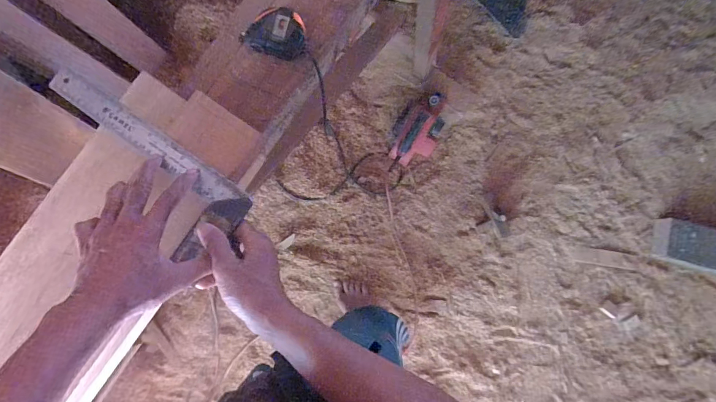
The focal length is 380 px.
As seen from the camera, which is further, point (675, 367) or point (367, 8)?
point (675, 367)

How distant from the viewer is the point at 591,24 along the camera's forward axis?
121.0cm

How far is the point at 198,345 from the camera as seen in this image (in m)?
1.199

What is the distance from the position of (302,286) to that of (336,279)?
4.38 inches

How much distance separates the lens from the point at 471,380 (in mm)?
1185

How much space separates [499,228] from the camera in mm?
1234

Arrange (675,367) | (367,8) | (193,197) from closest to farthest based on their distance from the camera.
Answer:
(193,197), (367,8), (675,367)

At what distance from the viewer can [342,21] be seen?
566mm

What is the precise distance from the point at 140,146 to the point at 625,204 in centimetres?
134.9

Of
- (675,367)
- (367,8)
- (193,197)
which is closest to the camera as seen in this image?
(193,197)

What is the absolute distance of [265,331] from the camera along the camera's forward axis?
15.21 inches

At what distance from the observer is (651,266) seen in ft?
3.980

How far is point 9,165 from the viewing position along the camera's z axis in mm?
888

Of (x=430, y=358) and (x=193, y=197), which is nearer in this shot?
(x=193, y=197)

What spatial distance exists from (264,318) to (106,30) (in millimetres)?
1102

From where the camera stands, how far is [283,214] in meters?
1.221

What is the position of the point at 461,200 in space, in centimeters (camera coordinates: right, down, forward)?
(34.0, -0.3, 126.1)

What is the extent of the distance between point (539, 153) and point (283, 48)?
99.0 cm

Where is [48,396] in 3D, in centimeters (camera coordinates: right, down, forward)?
(-23.9, 15.0, 29.5)

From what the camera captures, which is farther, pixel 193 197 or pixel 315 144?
pixel 315 144

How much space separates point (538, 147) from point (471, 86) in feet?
0.970

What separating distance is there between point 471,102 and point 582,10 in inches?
16.81

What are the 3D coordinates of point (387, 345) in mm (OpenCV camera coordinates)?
(47, 234, 618)
